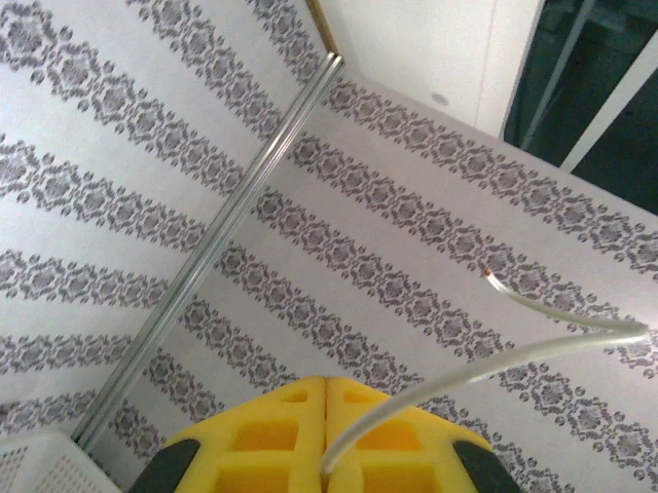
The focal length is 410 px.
The spot at (388, 215) is at a depth of 750 mm.
The spot at (154, 47) is at a depth of 521 mm.
The spot at (546, 111) is at a depth of 2821 mm.
The spot at (175, 374) is at a depth of 818 mm.
The spot at (83, 458) is at a depth of 633 mm.
